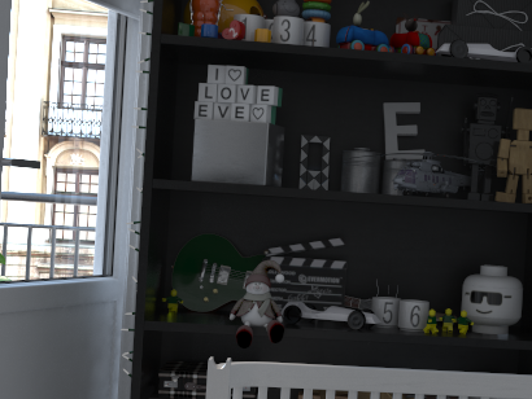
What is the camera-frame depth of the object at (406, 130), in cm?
278.7
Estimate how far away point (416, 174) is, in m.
2.583
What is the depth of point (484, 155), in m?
2.659
